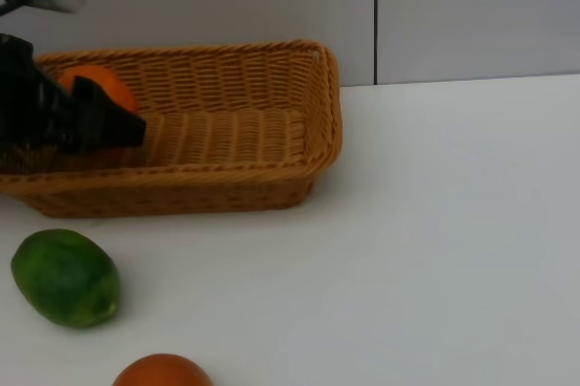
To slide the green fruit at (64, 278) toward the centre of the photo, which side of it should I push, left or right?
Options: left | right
left
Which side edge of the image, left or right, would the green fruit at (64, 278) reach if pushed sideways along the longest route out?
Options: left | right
right
